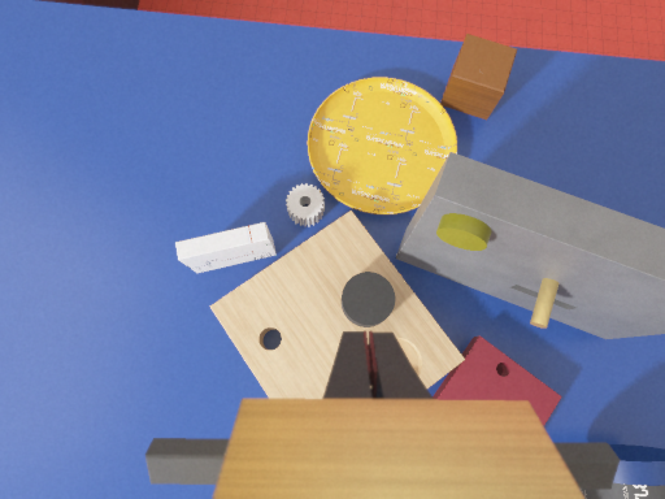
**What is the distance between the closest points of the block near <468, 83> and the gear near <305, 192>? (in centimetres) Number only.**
16

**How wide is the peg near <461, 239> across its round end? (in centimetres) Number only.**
3

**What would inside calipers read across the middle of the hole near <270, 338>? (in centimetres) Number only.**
2

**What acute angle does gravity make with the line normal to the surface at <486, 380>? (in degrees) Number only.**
0

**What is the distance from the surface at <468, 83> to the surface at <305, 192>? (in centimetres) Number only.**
18

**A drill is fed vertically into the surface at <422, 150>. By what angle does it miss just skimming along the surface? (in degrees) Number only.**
90

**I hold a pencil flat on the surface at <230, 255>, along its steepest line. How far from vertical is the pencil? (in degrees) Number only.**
0

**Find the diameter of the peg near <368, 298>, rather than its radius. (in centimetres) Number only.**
4

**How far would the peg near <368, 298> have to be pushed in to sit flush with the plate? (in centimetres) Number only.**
2

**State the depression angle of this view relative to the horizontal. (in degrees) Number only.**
76

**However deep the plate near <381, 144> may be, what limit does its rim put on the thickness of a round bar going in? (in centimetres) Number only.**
14

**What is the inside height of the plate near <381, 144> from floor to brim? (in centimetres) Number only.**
1

